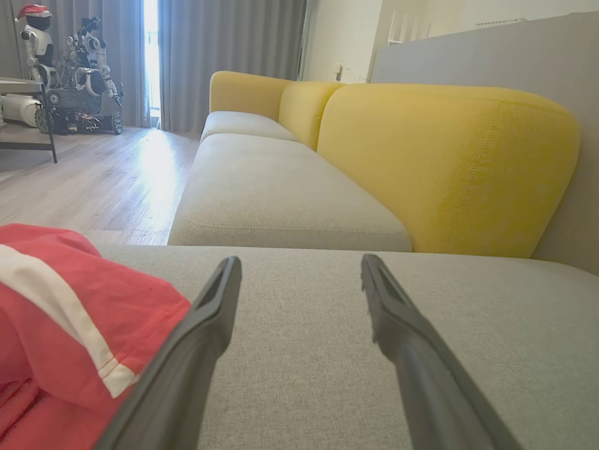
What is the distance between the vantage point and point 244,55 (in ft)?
10.981

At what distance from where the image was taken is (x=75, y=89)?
2.688 m

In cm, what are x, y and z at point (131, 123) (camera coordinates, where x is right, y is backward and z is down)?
(-181.8, -331.5, -110.2)

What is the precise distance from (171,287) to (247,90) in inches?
110.72

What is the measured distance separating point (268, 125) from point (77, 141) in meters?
1.599

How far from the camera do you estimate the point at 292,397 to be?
23.4 centimetres

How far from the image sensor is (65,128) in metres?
2.624

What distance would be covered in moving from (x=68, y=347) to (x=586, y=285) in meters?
0.723

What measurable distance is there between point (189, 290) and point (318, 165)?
88.1 centimetres

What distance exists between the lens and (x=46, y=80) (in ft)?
8.902

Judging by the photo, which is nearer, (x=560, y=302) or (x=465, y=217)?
(x=560, y=302)

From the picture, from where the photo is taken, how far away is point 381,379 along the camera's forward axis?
0.854 feet

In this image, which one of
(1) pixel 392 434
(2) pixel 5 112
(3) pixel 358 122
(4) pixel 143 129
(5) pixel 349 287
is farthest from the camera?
(4) pixel 143 129

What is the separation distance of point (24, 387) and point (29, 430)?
26mm

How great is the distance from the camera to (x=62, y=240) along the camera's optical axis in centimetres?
22.3

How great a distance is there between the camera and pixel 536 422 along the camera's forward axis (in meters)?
0.240

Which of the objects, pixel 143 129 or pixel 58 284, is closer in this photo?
pixel 58 284

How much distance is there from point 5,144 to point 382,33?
2298 mm

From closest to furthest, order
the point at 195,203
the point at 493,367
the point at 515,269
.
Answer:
the point at 493,367 → the point at 515,269 → the point at 195,203

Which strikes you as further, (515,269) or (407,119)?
(407,119)

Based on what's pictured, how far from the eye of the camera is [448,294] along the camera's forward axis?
40.0cm

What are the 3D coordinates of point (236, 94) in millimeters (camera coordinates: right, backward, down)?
(-554, -2735, -1157)

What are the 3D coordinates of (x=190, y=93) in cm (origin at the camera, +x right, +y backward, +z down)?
(-119.1, -337.2, -143.9)
